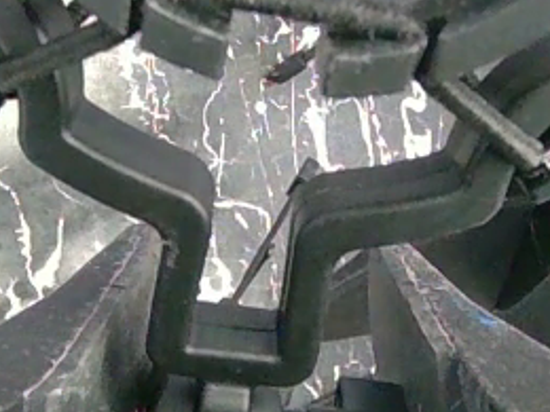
the surface at (x=11, y=347) vs the surface at (x=282, y=70) nearer: The surface at (x=11, y=347).
Euclidean the surface at (x=309, y=157)–the surface at (x=422, y=180): 0.398 m.
the surface at (x=422, y=180) vs the surface at (x=202, y=113) closest: The surface at (x=422, y=180).
farther one between the surface at (x=176, y=7) and the surface at (x=278, y=39): The surface at (x=278, y=39).
3D dist the surface at (x=202, y=113) to the surface at (x=176, y=7): 0.381 m.
the surface at (x=309, y=157) depth: 0.492 m.
the surface at (x=11, y=347)–the surface at (x=278, y=39) distance: 0.402 m.
